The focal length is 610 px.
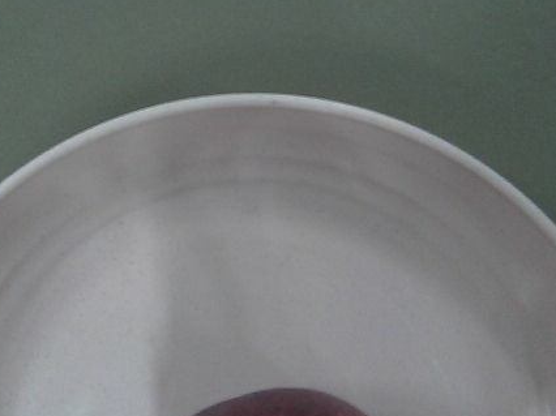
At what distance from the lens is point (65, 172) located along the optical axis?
0.152 m

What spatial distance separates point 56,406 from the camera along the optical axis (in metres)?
0.168

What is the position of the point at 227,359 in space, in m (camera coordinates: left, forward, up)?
(0.014, 0.170, -0.042)

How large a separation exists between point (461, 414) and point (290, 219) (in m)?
0.070

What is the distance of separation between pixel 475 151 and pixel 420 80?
2.6cm

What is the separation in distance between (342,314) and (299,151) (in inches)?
1.87

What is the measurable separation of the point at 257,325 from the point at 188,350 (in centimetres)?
2.0

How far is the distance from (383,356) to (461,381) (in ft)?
0.072

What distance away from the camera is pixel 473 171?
6.14 inches

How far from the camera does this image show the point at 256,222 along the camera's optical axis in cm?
17.0

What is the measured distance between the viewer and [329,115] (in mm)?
153

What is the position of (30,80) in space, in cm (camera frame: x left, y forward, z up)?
(7.3, 17.3, 3.8)

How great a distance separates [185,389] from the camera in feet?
0.556

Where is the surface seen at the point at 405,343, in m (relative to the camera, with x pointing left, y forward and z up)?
(-0.035, 0.172, -0.037)

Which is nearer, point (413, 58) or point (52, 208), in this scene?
point (52, 208)

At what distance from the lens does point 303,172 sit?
16.4 cm

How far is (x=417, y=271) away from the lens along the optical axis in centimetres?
17.0

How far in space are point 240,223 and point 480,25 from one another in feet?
0.300

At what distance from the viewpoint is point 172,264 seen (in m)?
0.169

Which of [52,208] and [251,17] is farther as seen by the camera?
[251,17]
